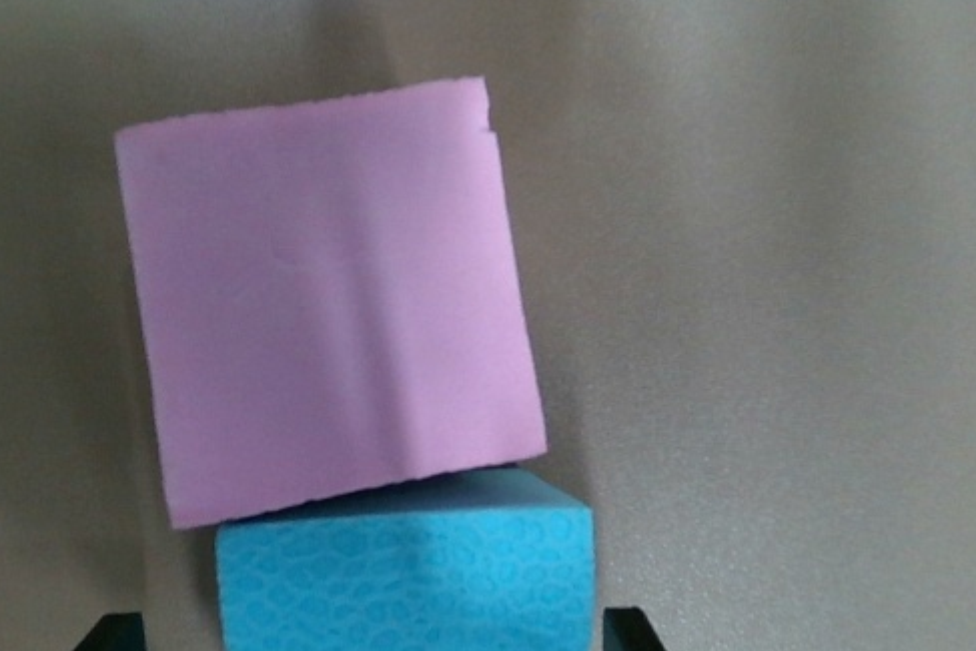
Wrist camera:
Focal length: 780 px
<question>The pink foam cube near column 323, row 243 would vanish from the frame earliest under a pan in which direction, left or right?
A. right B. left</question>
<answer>A</answer>
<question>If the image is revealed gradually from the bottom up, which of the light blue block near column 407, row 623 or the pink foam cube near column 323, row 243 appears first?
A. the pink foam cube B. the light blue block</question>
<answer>B</answer>
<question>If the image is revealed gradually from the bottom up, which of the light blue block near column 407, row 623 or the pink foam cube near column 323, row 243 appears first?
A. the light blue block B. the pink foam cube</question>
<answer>A</answer>
